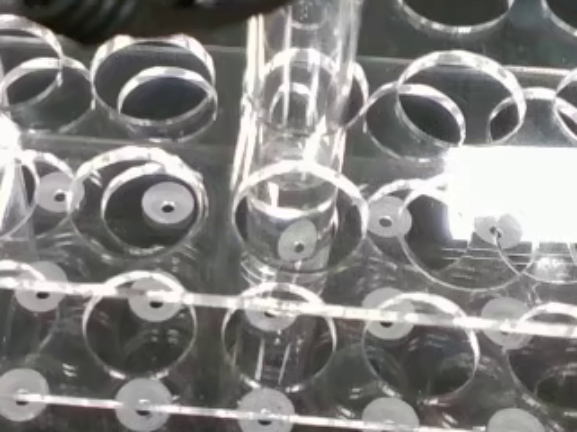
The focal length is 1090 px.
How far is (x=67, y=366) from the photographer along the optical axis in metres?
0.191

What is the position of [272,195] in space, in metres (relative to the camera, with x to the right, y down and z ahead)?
(-0.003, -0.003, 0.174)

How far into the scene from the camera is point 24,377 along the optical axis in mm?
188

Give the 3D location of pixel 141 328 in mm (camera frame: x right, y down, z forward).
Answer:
(-27, 21, 202)

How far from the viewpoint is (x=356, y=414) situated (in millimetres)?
188

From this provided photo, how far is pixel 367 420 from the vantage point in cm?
18.7

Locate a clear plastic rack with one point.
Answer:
(202, 355)

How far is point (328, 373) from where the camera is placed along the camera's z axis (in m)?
0.192

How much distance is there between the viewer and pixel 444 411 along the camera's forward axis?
192 millimetres

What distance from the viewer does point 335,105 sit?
17.3 centimetres

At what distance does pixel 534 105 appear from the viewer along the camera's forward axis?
0.586ft
